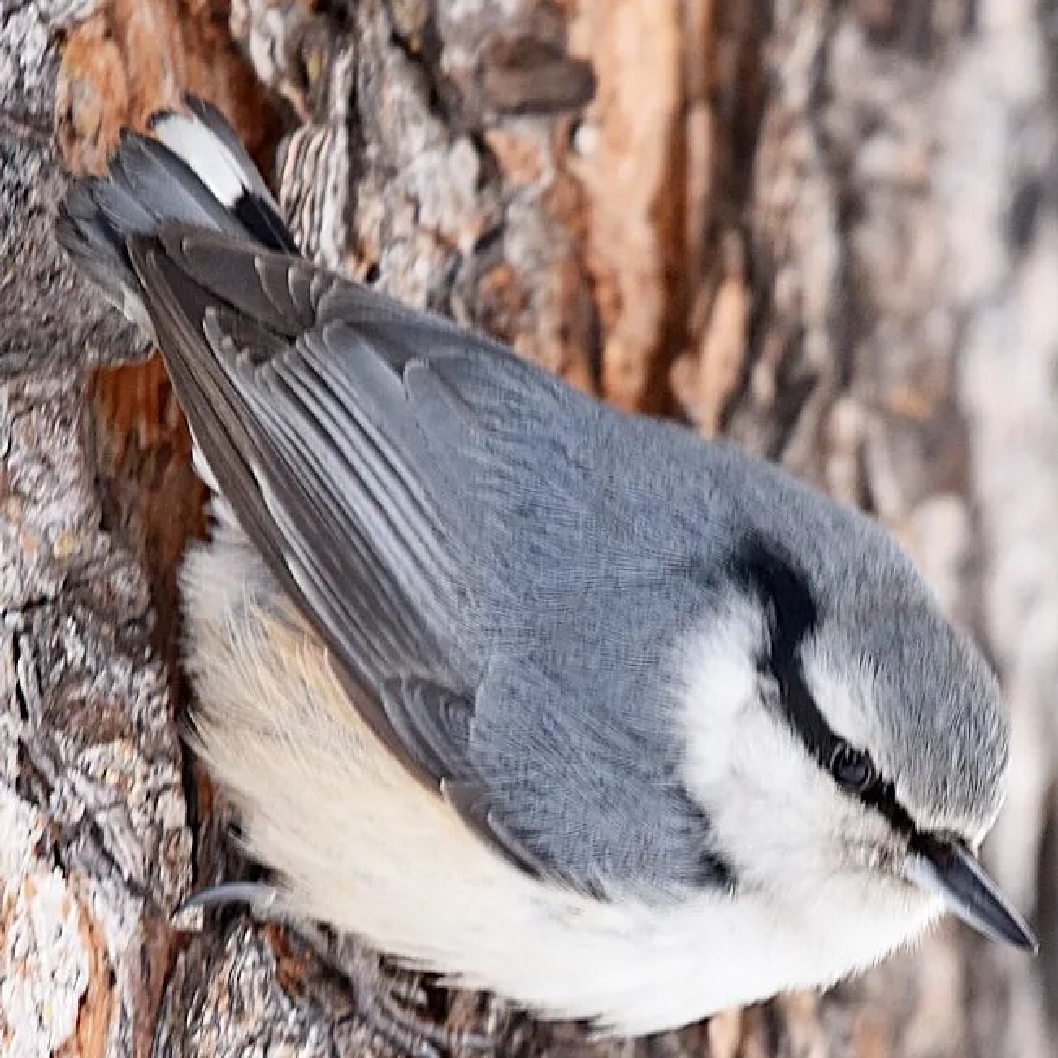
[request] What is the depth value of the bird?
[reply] 10.3 in
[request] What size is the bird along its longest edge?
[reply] 5.1 in
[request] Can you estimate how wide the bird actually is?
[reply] 2.7 in
